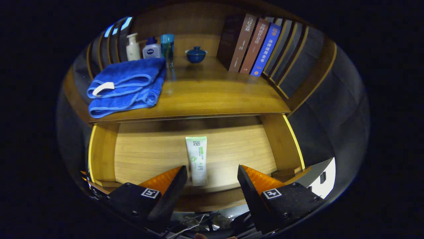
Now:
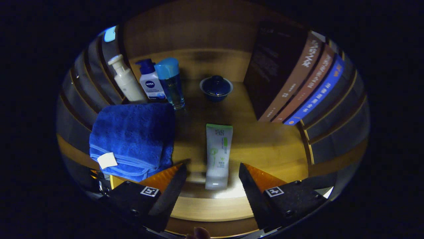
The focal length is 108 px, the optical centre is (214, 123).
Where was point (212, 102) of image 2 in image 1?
[193, 63]
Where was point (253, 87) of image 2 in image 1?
[222, 54]
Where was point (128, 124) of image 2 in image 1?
[134, 65]
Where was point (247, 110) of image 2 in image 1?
[219, 68]
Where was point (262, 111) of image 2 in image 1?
[229, 63]
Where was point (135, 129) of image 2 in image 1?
[140, 66]
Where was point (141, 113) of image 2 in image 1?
[145, 61]
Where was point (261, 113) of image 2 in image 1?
[229, 65]
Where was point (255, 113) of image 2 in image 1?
[225, 67]
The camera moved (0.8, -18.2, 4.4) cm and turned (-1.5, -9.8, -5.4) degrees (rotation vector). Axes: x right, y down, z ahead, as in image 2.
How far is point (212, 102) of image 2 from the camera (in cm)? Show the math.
In image 1: (193, 63)
Lens distortion: too large to triangulate
Estimated depth ≈ 27.2 cm
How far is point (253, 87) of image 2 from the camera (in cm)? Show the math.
In image 1: (222, 54)
Lens distortion: too large to triangulate
Estimated depth ≈ 25.5 cm
